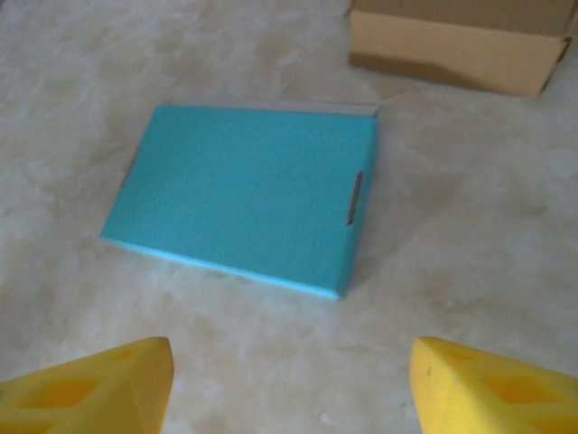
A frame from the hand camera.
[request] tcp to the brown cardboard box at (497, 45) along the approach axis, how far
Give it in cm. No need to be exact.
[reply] 20 centimetres
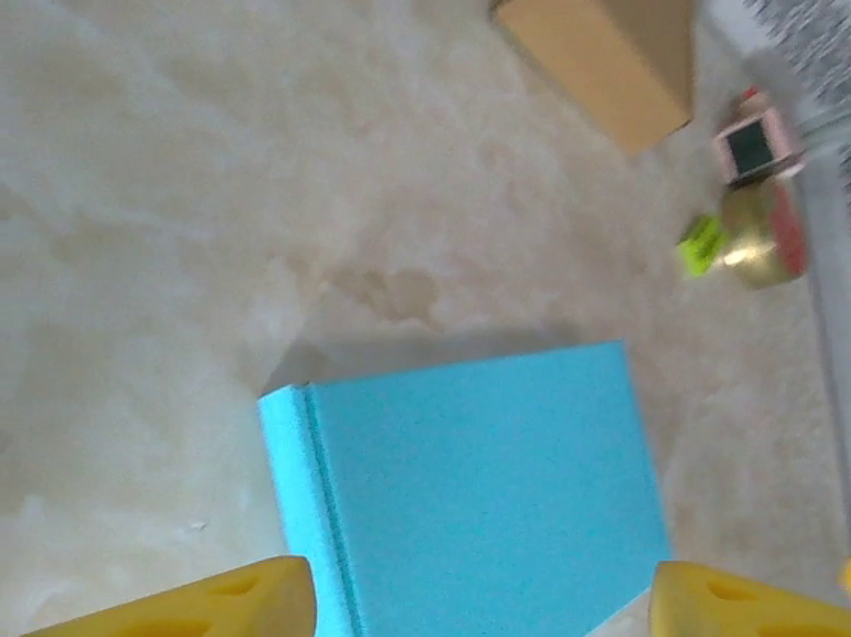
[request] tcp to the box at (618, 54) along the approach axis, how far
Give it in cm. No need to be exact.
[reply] 35 centimetres
